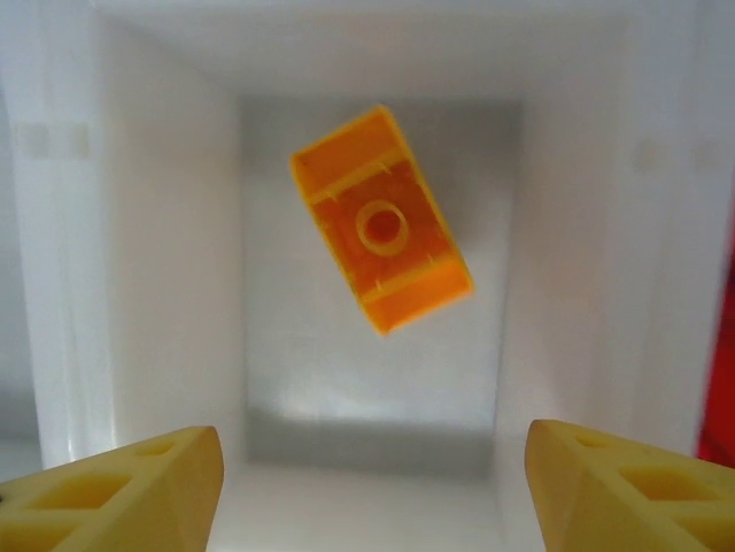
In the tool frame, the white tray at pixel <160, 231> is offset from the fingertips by 5 cm to the left, 3 cm up and 4 cm forward.
